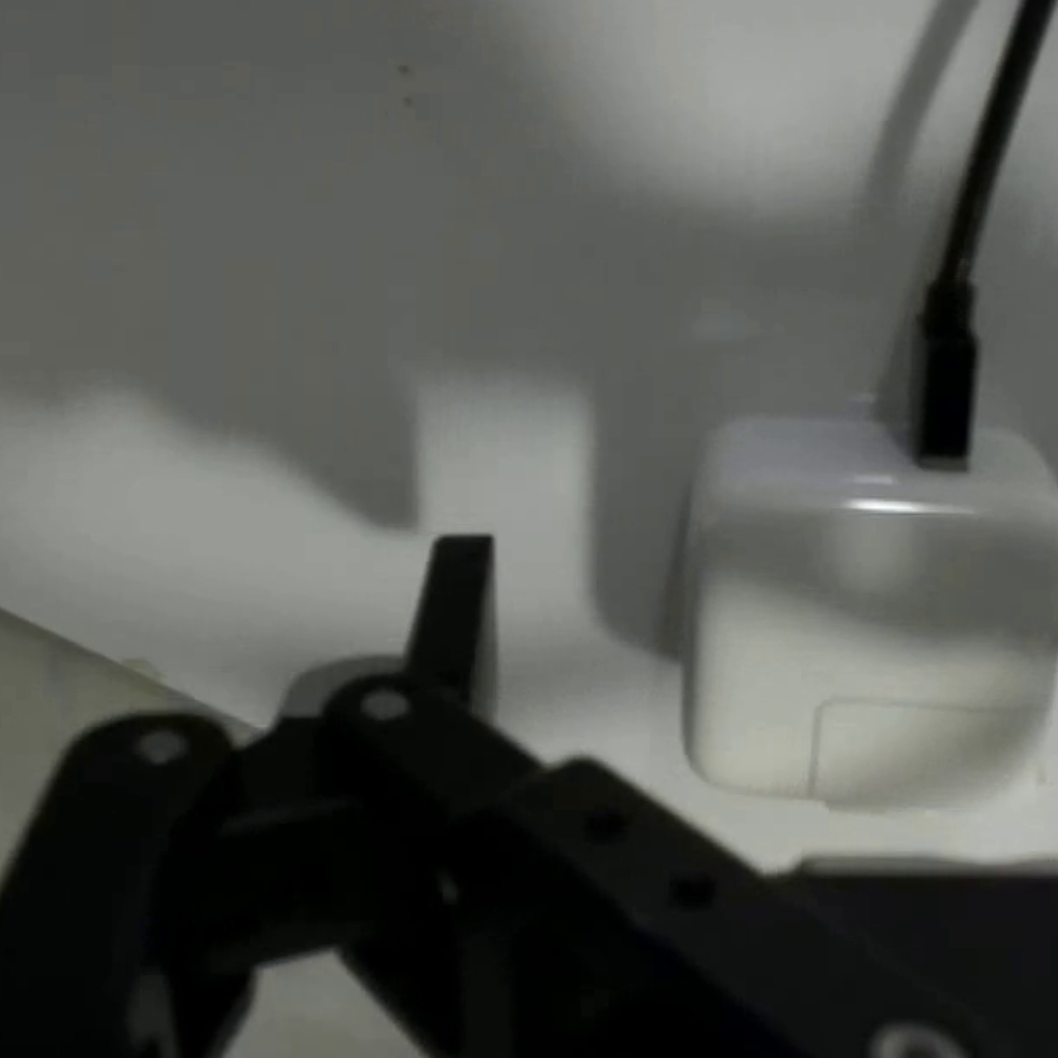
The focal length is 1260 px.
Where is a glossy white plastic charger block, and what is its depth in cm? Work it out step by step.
Position in the image: (879, 572)
Endpoints: (865, 808), (889, 436)
Span in the image = √((889 − 865)² + (808 − 436)²) = 373 px
Actual span ≈ 4.9 cm
Distance = focal length × actual span / span in the image = 1260 × 4.9 / 373 = 16.6 cm
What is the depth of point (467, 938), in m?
0.096
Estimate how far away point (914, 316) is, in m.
0.168
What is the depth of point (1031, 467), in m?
0.164
